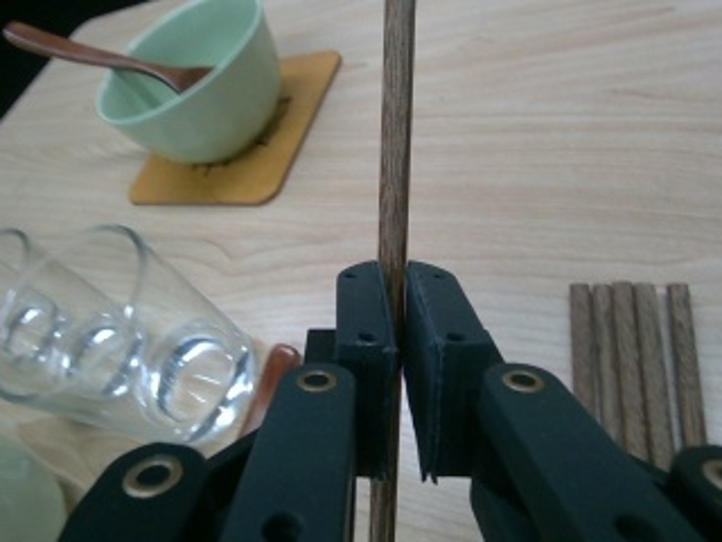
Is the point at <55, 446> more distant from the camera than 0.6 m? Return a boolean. false
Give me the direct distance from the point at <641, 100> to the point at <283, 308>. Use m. 0.20 m
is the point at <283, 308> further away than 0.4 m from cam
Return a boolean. false
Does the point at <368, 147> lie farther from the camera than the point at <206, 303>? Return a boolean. true
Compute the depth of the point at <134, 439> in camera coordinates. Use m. 0.24 m
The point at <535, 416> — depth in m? 0.06 m
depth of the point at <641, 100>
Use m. 0.23 m
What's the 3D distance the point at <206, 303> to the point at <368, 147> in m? 0.13 m
